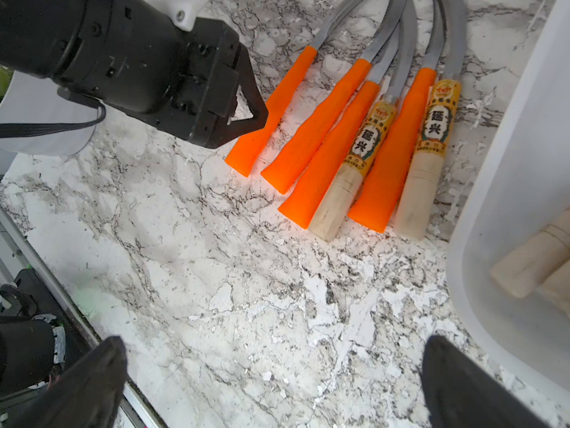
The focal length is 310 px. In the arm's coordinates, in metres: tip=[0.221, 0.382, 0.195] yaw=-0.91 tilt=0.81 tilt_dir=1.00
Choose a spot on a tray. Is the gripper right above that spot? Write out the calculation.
Tray: pixel (566, 64)
Spot straight below the gripper: (337, 307)
Gap right in the image: about 0.190 m
Gap up in the image: about 0.176 m
Image right, in the arm's axes = (cos(yaw), sin(yaw)) = (cos(-0.91), sin(-0.91)) = (0.614, -0.790)
Image up, in the arm's axes = (-sin(yaw), cos(yaw)) = (0.790, 0.614)
Move = gap right * image right + gap up * image up = 0.190 * (0.614, -0.790) + 0.176 * (0.790, 0.614) = (0.256, -0.042) m
Goal = tip + move = (0.221, 0.382) + (0.256, -0.042) = (0.477, 0.340) m
Distance to move = sqrt(0.256^2 + (-0.042)^2) = 0.259 m
Lined up (within 0.02 m)? 0.259 >= 0.02, so no
